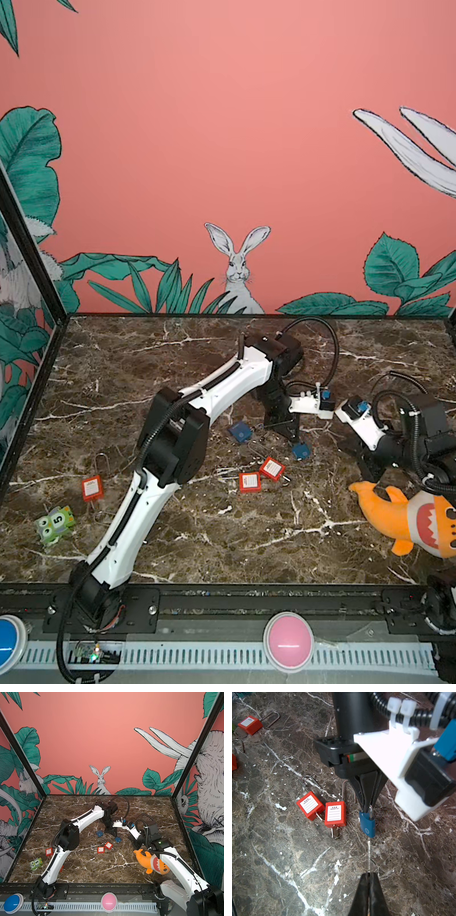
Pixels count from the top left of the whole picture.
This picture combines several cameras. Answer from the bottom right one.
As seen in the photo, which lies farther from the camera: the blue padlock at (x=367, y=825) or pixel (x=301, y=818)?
The more distant is pixel (x=301, y=818).
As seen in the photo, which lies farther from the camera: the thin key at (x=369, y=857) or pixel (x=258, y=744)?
The more distant is pixel (x=258, y=744).
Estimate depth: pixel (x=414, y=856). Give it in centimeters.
Around 21.2 cm.
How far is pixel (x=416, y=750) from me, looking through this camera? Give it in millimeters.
That's 75 mm.
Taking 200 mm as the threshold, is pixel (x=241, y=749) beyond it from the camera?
yes
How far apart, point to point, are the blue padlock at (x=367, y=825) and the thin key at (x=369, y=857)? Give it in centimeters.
Best guess: 6.4 cm.
